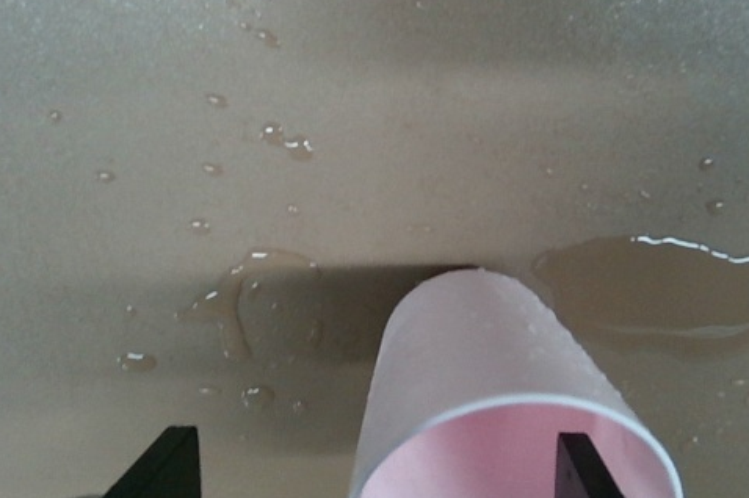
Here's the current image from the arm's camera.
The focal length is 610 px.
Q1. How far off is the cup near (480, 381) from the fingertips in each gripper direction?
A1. Shift 24 mm to the right, 34 mm up and 33 mm back.

